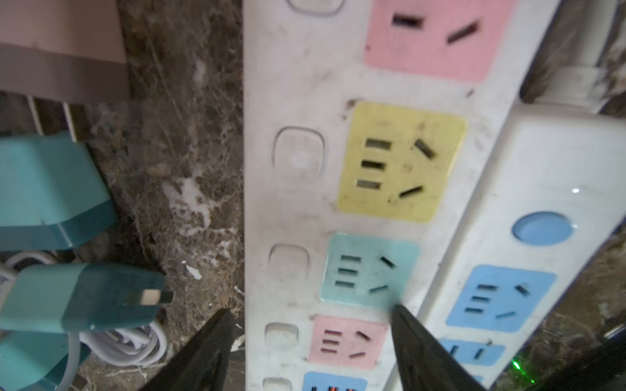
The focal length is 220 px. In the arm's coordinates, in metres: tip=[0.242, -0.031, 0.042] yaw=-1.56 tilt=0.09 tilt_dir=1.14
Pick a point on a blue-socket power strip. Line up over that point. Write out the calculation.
Blue-socket power strip: at (558, 162)
Going straight down, the gripper lands at: (310, 314)
Offset right in the picture ≈ 0.080 m
Offset up in the picture ≈ 0.065 m
Picture right, in the arm's axes = (cos(yaw), sin(yaw)) = (cos(-1.56), sin(-1.56)) = (0.011, -1.000)
Picture up, in the arm's axes = (-sin(yaw), cos(yaw)) = (1.000, 0.011)
Move = offset right · picture right + offset up · picture up = 0.080 · (0.011, -1.000) + 0.065 · (1.000, 0.011) = (0.066, -0.079) m
New position = tip + move = (0.242, -0.031) + (0.066, -0.079) = (0.308, -0.110) m
Distance to move = √(0.066² + (-0.079)²) = 0.103 m
Lined up before moving (within 0.02 m)? 0.103 ≥ 0.02, so no
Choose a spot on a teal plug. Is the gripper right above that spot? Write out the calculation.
Teal plug: at (85, 297)
Going straight down, the gripper lands at: (310, 314)
Offset right in the picture ≈ -0.101 m
Offset up in the picture ≈ 0.005 m
Picture right, in the arm's axes = (cos(yaw), sin(yaw)) = (cos(-1.56), sin(-1.56)) = (0.011, -1.000)
Picture up, in the arm's axes = (-sin(yaw), cos(yaw)) = (1.000, 0.011)
Move = offset right · picture right + offset up · picture up = -0.101 · (0.011, -1.000) + 0.005 · (1.000, 0.011) = (0.004, 0.101) m
New position = tip + move = (0.242, -0.031) + (0.004, 0.101) = (0.246, 0.070) m
Distance to move = √(0.004² + 0.101²) = 0.101 m
Lined up (within 0.02 m)? 0.101 ≥ 0.02, so no
